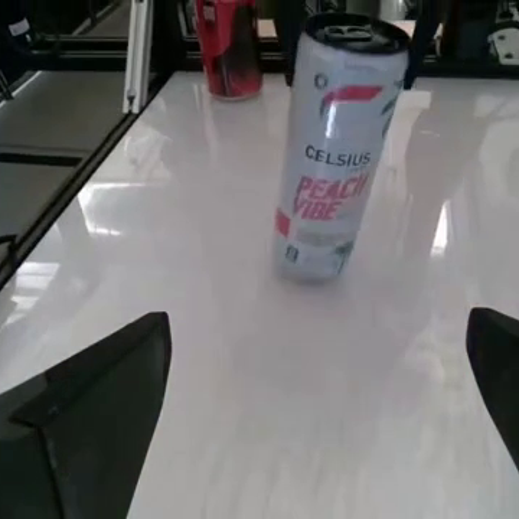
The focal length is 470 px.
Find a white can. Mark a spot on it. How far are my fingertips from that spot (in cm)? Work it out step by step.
Where the fingertips would meet: at (322, 338), depth ~ 10.9 cm
White can: at (325, 159), depth ~ 25.3 cm
Forward = object depth - fingertip depth = 25.3 - 10.9 = 14.4 cm
Right of the fingertips ~ 1.5 cm
Down from the fingertips ~ -7.2 cm
Distance = sqrt(forward**2 + right**2 + down**2) = sqrt(14.4**2 + 1.5**2 + (-7.2)**2) = 16.2 cm
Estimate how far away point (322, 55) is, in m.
0.22
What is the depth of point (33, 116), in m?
0.54
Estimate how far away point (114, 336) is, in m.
0.09
